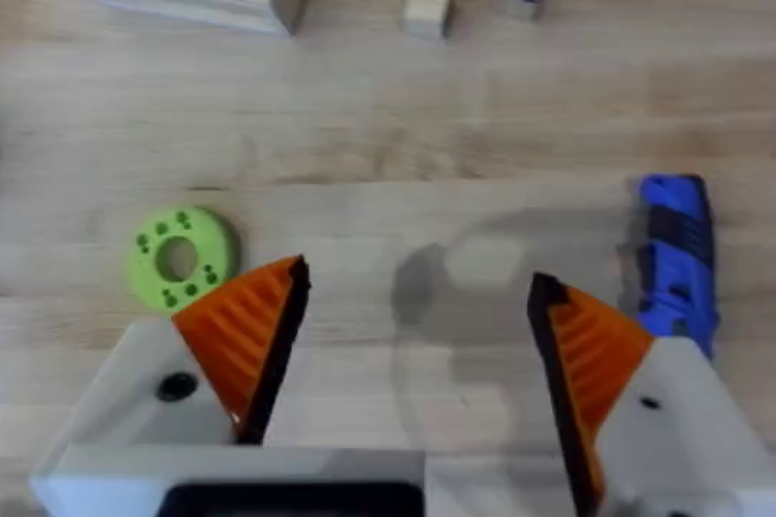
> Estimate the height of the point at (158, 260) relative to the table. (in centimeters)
1.7 cm
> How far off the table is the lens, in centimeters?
42.5 cm
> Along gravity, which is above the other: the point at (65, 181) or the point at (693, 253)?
the point at (693, 253)
